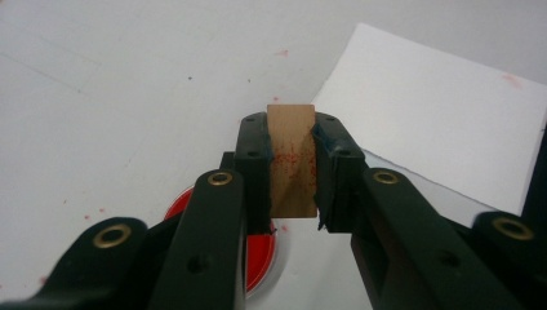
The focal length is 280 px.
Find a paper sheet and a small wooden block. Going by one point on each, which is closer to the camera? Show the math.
Paper sheet: at (441, 113), depth: about 20.4 cm
Small wooden block: at (290, 118), depth: about 10.2 cm
Depths: 10.2 < 20.4
Closer to the camera: small wooden block
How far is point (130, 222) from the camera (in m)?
0.065
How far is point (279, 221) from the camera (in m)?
0.192
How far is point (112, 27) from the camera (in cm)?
26.3
